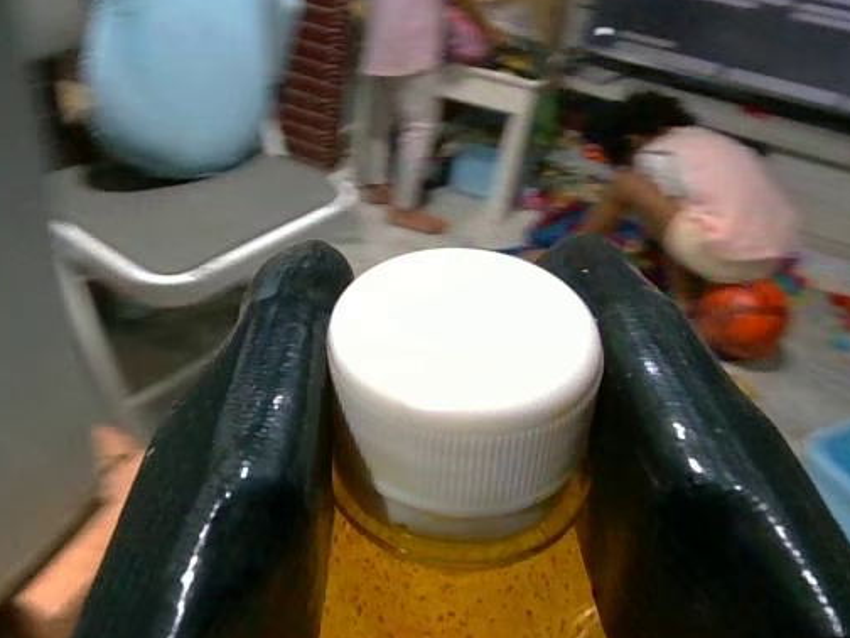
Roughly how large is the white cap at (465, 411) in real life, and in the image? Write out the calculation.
True size ≈ 3.1 cm
Endpoints: (465, 250), (465, 535)
Apparent size = 535 − 250 = 285 px
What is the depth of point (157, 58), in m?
0.938
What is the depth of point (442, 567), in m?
0.073
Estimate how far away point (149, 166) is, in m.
0.955
